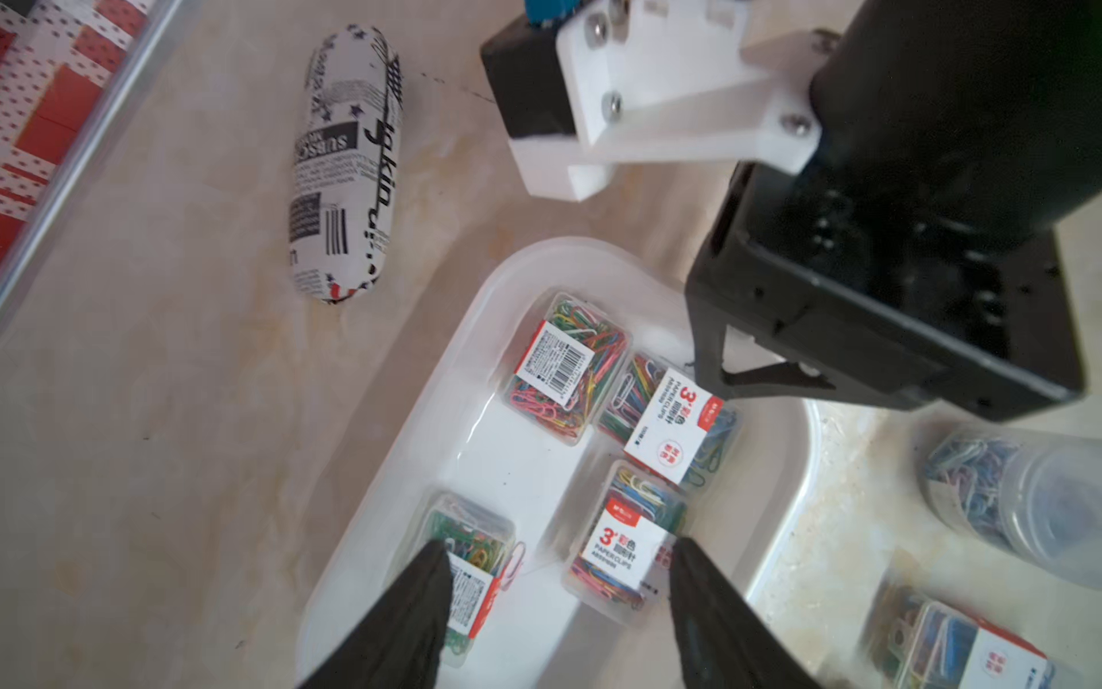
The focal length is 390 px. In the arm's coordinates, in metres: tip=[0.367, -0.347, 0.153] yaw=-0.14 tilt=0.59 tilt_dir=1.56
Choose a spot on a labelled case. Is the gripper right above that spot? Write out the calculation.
Labelled case: pixel (619, 549)
Where the gripper would land: (576, 459)
Error right in the picture ≈ 0.022 m
Error up in the picture ≈ -0.037 m
Picture right, in the arm's axes = (cos(yaw), sin(yaw)) = (cos(-0.14), sin(-0.14)) = (0.990, -0.140)
Picture up, in the arm's axes = (-sin(yaw), cos(yaw)) = (0.140, 0.990)
Move = error right × picture right + error up × picture up = 0.022 × (0.990, -0.140) + (-0.037) × (0.140, 0.990) = (0.017, -0.040) m
Target = tip + move = (0.367, -0.347) + (0.017, -0.040) = (0.384, -0.387) m
Distance to move = √(0.017² + (-0.040)²) = 0.043 m
Lined up (within 0.02 m)? 0.043 ≥ 0.02, so no
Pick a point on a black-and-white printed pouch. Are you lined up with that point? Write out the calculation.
Black-and-white printed pouch: pixel (345, 161)
Where the gripper would land: (576, 459)
Error right in the picture ≈ -0.125 m
Error up in the picture ≈ 0.157 m
Picture right, in the arm's axes = (cos(yaw), sin(yaw)) = (cos(-0.14), sin(-0.14)) = (0.990, -0.140)
Picture up, in the arm's axes = (-sin(yaw), cos(yaw)) = (0.140, 0.990)
Move = error right × picture right + error up × picture up = -0.125 × (0.990, -0.140) + 0.157 × (0.140, 0.990) = (-0.102, 0.173) m
Target = tip + move = (0.367, -0.347) + (-0.102, 0.173) = (0.265, -0.174) m
Distance to move = √((-0.102)² + 0.173²) = 0.201 m
Lined up (within 0.02 m)? 0.201 ≥ 0.02, so no
